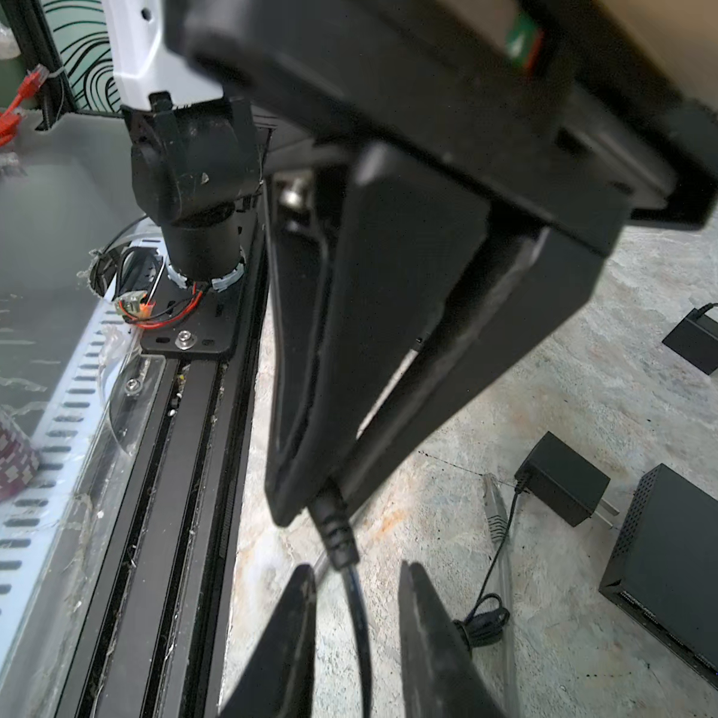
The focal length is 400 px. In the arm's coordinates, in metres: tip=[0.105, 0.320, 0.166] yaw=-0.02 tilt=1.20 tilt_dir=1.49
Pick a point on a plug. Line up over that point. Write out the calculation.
Plug: at (332, 516)
Where the gripper would land: (351, 583)
Gap right in the picture ≈ -0.006 m
Gap up in the picture ≈ 0.008 m
Picture right, in the arm's axes = (cos(yaw), sin(yaw)) = (cos(-0.02), sin(-0.02)) = (1.000, -0.020)
Picture up, in the arm's axes = (-sin(yaw), cos(yaw)) = (0.020, 1.000)
Move = gap right × picture right + gap up × picture up = -0.006 × (1.000, -0.020) + 0.008 × (0.020, 1.000) = (-0.006, 0.008) m
Target = tip + move = (0.105, 0.320) + (-0.006, 0.008) = (0.099, 0.328) m
Length of the move = √((-0.006)² + 0.008²) = 0.010 m
Lined up before moving (within 0.02 m)? 0.010 < 0.02, so yes
